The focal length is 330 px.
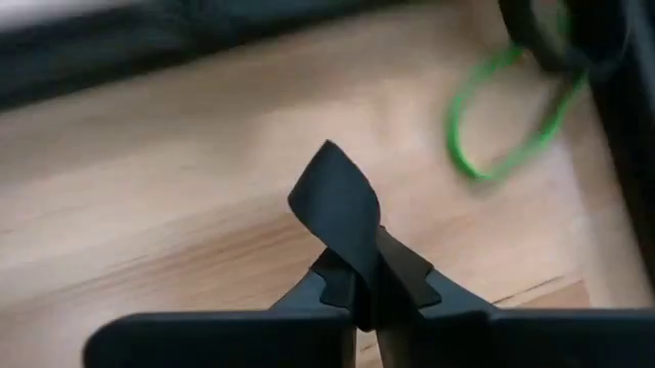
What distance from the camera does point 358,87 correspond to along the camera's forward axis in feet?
0.449

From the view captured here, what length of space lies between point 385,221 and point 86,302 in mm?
118

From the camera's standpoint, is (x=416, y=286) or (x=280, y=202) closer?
(x=416, y=286)

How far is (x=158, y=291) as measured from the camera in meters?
0.126

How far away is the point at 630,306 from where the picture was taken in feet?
0.459

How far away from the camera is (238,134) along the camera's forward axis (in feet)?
0.430

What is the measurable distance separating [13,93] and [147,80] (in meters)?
0.042

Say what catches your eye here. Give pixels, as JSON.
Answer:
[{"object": "green rubber band", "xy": [509, 115]}]

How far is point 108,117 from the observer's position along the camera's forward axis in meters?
0.126

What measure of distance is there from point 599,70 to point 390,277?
129mm

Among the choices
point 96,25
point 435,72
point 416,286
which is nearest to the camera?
point 416,286

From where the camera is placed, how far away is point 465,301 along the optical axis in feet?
0.201

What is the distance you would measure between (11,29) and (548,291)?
0.738 ft

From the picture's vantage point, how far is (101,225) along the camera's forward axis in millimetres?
125

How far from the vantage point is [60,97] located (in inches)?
4.93

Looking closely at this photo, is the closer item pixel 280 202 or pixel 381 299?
pixel 381 299

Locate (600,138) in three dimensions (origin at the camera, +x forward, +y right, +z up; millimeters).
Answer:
(142, 114, 21)

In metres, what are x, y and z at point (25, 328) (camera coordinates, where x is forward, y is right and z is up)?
(0.122, -0.114, -0.052)
